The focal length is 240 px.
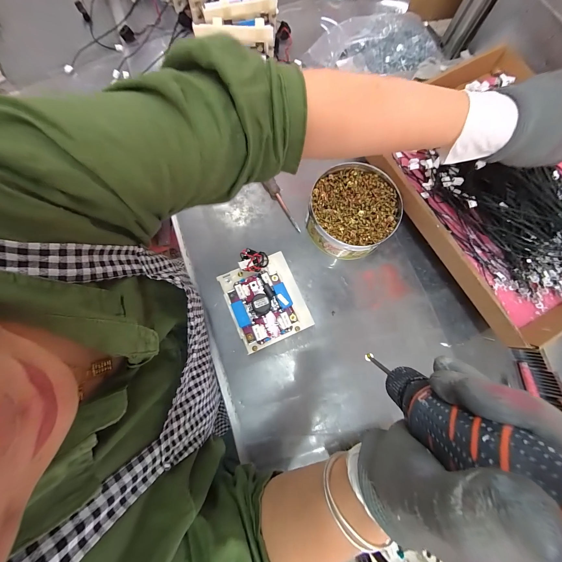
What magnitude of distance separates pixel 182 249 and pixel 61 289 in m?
0.264

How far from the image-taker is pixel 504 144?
0.751 ft

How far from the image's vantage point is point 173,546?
0.170 metres

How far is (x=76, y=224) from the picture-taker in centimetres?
16.0

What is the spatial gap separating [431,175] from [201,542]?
1.732 ft

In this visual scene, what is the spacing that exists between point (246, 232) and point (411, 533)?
0.398 m

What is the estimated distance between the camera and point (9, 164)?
0.129 meters

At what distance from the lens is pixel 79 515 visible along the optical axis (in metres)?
0.151

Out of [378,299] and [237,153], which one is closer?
[237,153]

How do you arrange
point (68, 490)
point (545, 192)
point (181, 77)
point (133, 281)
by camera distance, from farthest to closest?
point (545, 192) → point (133, 281) → point (181, 77) → point (68, 490)

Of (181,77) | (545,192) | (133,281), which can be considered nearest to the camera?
(181,77)

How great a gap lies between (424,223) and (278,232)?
234 mm

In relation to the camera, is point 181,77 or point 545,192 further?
point 545,192

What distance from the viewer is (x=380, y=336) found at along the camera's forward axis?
1.287ft

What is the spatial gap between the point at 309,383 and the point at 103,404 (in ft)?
0.927

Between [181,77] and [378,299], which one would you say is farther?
[378,299]

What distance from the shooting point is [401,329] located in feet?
1.286

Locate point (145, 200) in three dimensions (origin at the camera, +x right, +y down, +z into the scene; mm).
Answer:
(-106, -63, 191)

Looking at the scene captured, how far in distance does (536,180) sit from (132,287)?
539 mm

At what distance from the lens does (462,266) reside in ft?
1.156

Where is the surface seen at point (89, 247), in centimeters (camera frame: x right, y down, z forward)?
(-13.9, -2.4, 17.7)

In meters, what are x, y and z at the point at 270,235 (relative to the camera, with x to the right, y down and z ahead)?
(-0.019, -0.081, 0.435)

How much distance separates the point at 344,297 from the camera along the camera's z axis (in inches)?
16.20
